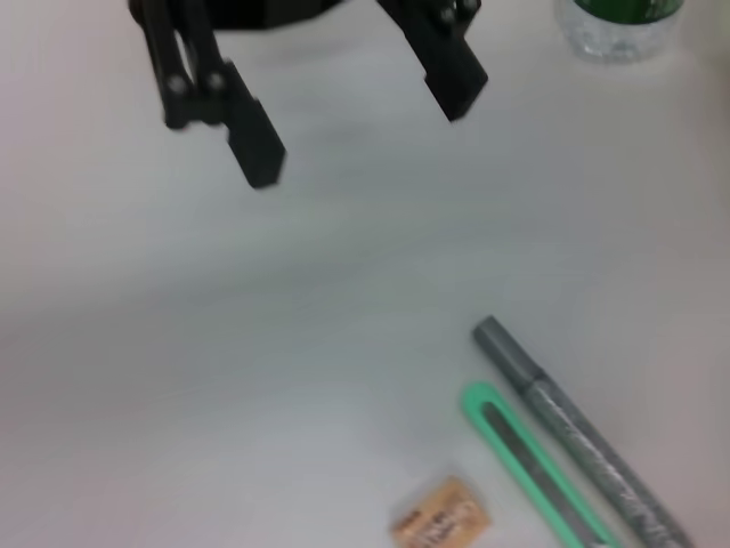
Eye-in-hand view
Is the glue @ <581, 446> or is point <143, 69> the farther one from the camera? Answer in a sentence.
In this photo, of the glue @ <581, 446> and point <143, 69>, the more distant one is point <143, 69>.
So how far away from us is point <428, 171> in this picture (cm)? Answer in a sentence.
In camera coordinates, point <428, 171> has a depth of 33.3 centimeters.
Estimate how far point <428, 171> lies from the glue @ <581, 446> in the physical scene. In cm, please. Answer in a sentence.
Taking depth into account, the glue @ <581, 446> and point <428, 171> are 14.3 centimeters apart.
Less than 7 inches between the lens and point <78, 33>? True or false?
False
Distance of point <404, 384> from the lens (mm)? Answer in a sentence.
The depth of point <404, 384> is 290 millimeters.
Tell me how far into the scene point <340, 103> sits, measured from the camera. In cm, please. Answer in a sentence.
The camera is separated from point <340, 103> by 35.3 centimeters.
